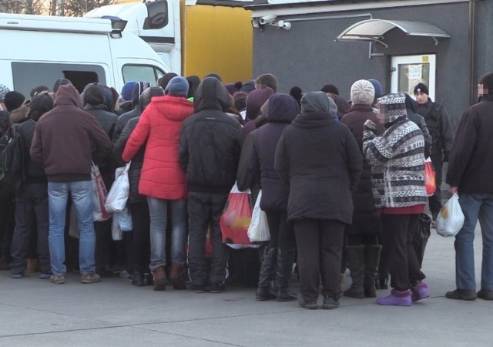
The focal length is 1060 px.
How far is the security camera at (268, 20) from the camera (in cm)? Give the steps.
Endpoints: (258, 22), (276, 17)
Actual span ≈ 35.2 cm
Span in the image = √((276 - 258)² + (22 - 17)²) = 19 px
Distance from the camera = focal length · actual span / span in the image = 1060 · 35.2 / 19 = 1963.8 cm
